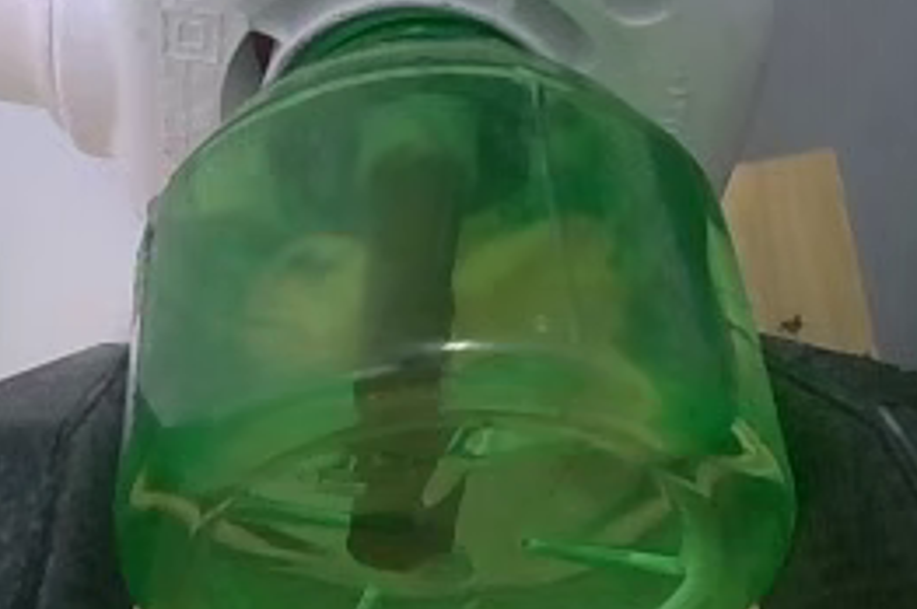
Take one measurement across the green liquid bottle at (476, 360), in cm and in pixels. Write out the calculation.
True size ≈ 3.8 cm
Opposite edges: (134, 360), (761, 360)
Size in pixels = 761 - 134 = 627 px
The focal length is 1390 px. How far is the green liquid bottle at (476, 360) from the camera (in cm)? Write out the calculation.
Distance = focal length · true size / size in pixels = 1390 · 3.8 / 627 = 8.4 cm
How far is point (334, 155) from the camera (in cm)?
8.6
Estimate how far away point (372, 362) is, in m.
0.075
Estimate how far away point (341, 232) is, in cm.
8.2
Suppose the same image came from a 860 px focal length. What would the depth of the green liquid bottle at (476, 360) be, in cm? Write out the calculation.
Distance = focal length · true size / size in pixels = 860 · 3.8 / 627 = 5.2 cm
